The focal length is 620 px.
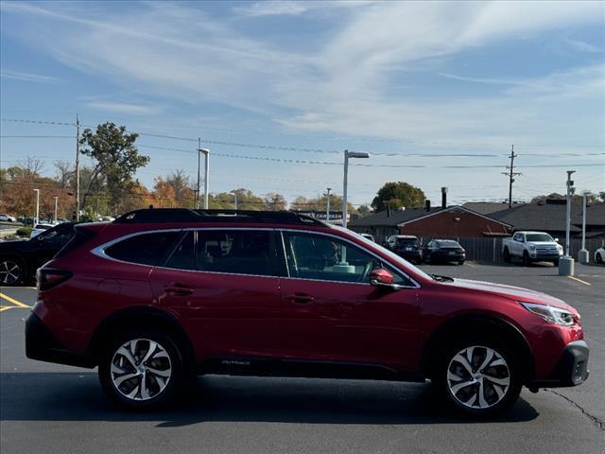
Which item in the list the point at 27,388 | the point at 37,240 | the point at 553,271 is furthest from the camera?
the point at 553,271

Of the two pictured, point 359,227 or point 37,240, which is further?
point 359,227

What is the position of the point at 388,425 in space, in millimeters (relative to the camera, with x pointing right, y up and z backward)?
(748, -1731, -5461)

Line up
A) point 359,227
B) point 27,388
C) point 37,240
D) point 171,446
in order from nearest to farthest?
point 171,446, point 27,388, point 37,240, point 359,227

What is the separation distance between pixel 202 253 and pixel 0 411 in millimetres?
2336

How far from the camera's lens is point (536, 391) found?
5.70m

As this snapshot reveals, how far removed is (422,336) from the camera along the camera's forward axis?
5531 millimetres

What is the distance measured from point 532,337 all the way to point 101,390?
4335mm

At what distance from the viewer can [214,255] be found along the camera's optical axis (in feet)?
19.2

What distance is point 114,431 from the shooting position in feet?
17.1

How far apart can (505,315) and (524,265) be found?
31.8 m

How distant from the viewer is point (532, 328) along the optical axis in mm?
5520

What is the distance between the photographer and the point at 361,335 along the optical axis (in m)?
5.55

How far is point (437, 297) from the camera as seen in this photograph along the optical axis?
5559mm

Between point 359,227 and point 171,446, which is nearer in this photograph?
point 171,446

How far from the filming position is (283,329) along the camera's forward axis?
220 inches

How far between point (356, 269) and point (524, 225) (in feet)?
172

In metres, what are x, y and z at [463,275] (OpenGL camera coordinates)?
(7.15, -2.16, -27.73)

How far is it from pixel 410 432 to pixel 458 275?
76.8 ft

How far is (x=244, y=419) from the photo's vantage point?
221 inches

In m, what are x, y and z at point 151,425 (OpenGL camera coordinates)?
(-1.30, -1.71, -5.41)

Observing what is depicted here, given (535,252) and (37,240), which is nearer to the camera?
(37,240)

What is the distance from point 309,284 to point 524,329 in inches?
76.2
